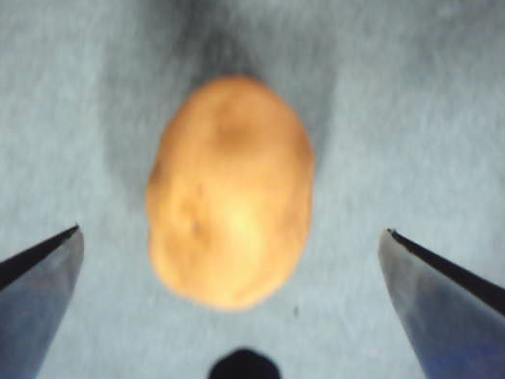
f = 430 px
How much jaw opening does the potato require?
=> 6.2 cm
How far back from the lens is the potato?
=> 13.9 cm
